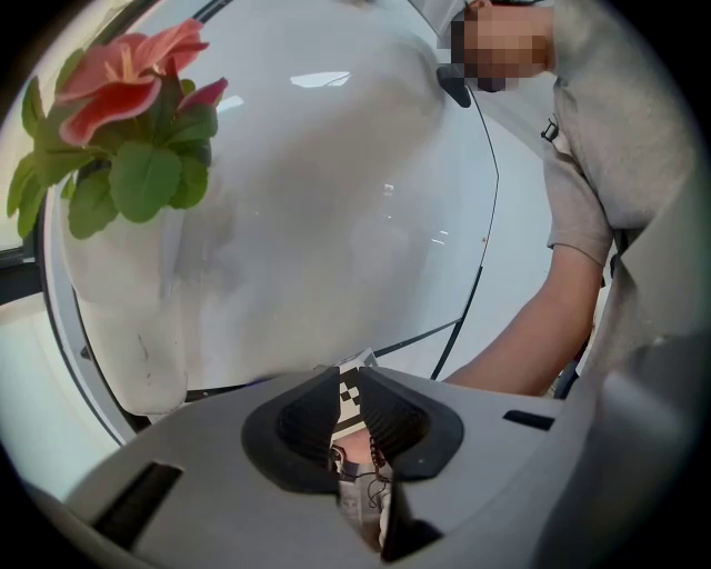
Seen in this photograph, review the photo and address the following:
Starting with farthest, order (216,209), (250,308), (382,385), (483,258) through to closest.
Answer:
(483,258), (250,308), (216,209), (382,385)

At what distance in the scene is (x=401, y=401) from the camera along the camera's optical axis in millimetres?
65

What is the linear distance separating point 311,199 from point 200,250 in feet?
0.416

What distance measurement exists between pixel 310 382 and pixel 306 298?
0.474ft

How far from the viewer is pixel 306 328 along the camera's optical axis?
9.01 inches

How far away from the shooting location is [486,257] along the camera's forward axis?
0.836 m

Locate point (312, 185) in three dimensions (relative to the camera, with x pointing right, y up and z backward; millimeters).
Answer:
(-47, 114, -170)

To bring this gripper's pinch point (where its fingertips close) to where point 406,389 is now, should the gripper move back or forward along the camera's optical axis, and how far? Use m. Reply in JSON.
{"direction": "back", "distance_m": 0.041}

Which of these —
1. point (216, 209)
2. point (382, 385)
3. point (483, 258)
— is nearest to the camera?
point (382, 385)

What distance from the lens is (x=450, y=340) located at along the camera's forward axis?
931 millimetres

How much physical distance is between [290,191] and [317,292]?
0.129 m

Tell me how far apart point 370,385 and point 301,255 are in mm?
157

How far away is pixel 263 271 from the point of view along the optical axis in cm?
16.8

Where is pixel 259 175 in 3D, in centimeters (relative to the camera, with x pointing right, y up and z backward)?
(-9.2, 10.7, -13.2)

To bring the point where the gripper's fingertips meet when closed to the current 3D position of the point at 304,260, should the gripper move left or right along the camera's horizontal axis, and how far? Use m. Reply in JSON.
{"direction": "left", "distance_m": 0.068}

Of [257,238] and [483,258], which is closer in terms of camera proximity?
[257,238]

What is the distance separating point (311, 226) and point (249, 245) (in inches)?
2.87

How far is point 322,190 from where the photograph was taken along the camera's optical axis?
181mm

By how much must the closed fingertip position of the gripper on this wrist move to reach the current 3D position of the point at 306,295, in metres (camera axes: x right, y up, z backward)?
(-0.071, 0.040, -0.103)

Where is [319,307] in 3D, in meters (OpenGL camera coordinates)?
(-0.050, -0.032, -0.233)

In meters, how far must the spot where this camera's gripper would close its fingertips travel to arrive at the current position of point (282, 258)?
0.139

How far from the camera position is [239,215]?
0.134 metres

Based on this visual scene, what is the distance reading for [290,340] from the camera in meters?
0.217

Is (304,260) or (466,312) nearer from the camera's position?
(304,260)

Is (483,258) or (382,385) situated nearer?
(382,385)

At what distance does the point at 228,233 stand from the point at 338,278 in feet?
0.488

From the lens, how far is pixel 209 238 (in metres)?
0.122
